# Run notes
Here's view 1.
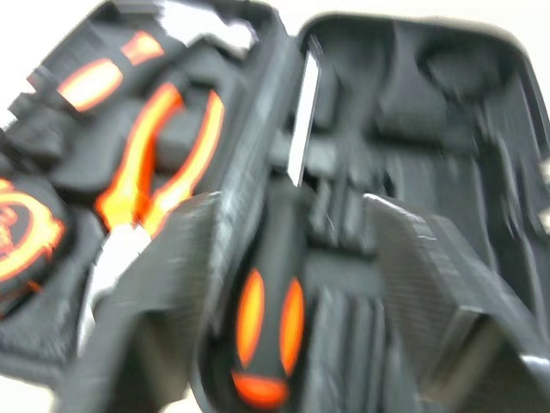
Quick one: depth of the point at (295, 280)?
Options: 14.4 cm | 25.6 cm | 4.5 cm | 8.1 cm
14.4 cm

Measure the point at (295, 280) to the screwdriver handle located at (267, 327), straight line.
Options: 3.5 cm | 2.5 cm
2.5 cm

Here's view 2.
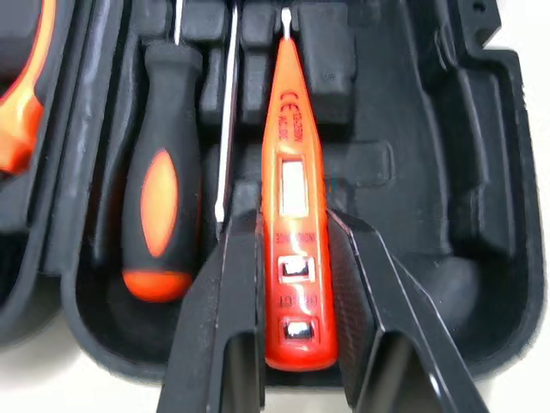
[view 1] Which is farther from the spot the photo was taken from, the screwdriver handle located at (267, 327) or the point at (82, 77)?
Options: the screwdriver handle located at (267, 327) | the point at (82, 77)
the point at (82, 77)

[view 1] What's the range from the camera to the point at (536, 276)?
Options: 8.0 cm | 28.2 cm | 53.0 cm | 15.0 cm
15.0 cm

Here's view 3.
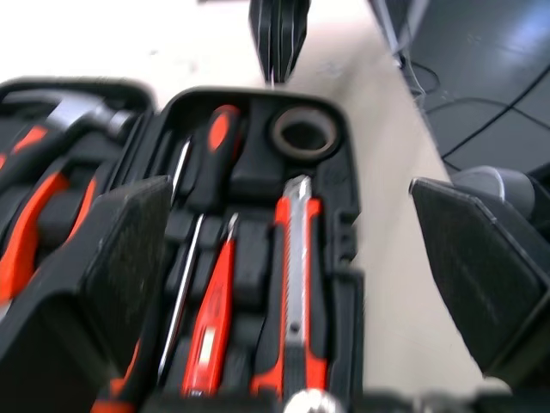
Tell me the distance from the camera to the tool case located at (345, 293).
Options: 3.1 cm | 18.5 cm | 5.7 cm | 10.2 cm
18.5 cm

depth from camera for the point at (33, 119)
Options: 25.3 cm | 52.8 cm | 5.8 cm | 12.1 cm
25.3 cm

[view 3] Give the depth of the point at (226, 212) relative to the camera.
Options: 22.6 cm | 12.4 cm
22.6 cm

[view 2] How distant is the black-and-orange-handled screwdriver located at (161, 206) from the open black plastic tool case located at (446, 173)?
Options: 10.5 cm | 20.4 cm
10.5 cm

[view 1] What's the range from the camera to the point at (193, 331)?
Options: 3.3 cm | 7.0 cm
7.0 cm

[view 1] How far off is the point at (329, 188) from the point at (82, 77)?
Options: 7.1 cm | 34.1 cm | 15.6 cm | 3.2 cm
15.6 cm

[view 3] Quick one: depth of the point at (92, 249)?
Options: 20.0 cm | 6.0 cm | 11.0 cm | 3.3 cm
6.0 cm

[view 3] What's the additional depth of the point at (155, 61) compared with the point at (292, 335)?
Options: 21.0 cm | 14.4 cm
21.0 cm

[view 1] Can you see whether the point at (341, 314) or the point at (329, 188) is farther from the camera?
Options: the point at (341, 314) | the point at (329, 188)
the point at (329, 188)

